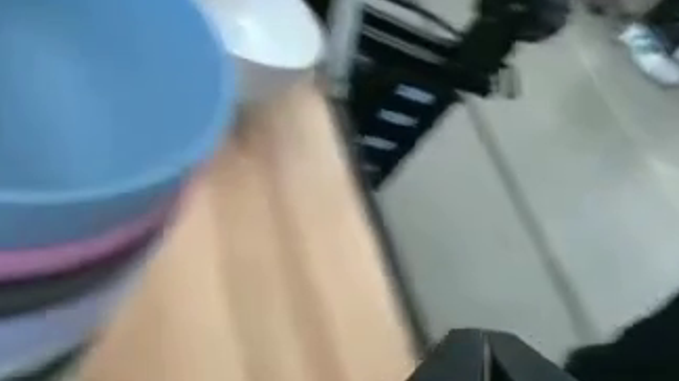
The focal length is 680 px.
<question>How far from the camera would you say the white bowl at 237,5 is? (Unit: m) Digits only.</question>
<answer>0.580</answer>
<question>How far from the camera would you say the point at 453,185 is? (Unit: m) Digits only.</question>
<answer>2.470</answer>
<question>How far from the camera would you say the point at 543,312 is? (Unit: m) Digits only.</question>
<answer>2.230</answer>
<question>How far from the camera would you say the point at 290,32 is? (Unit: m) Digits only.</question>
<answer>0.571</answer>
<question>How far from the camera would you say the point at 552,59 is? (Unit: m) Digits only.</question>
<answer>4.068</answer>
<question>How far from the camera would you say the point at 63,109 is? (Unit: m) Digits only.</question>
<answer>0.272</answer>
